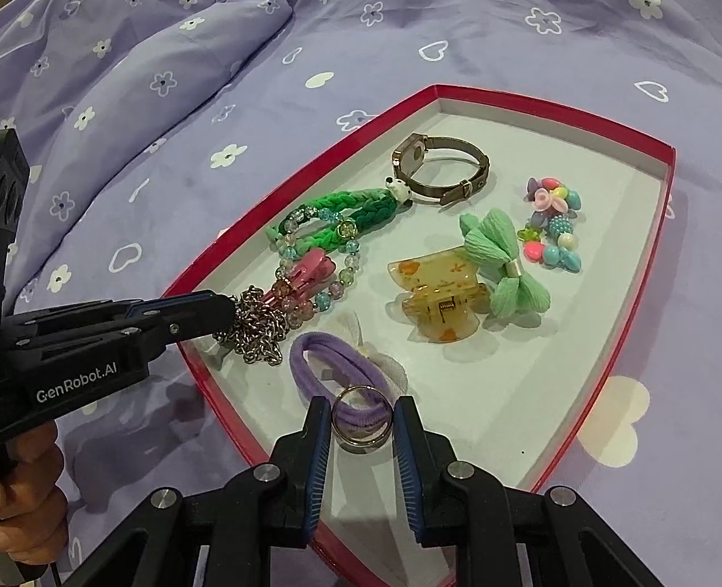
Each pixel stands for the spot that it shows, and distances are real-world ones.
### need distance point (293, 469) to point (374, 131)
244 mm.

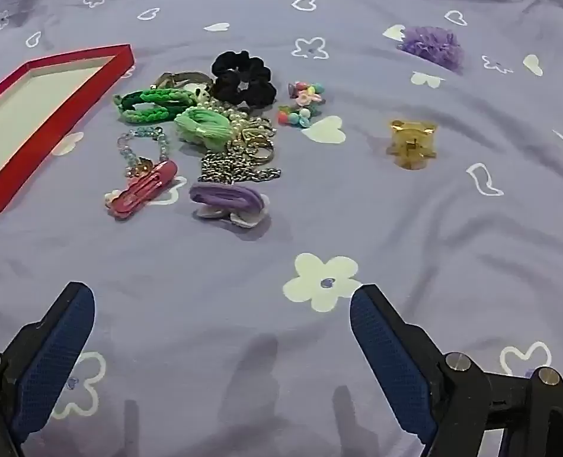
### need distance point (343, 427) to point (357, 447)
12 mm.

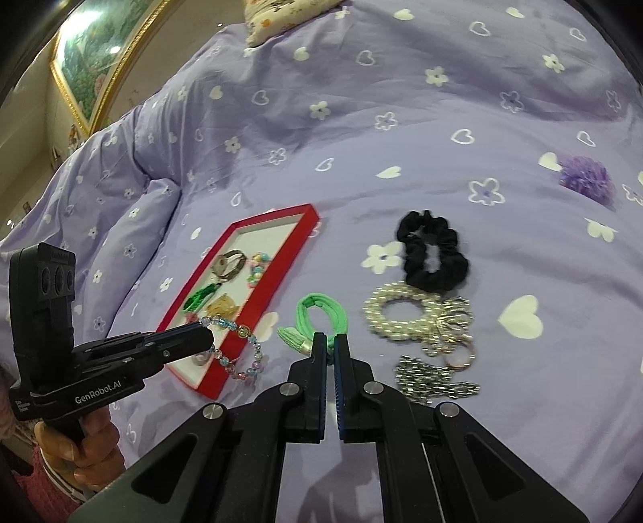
### need distance point (445, 137) to point (469, 285)
275 mm.

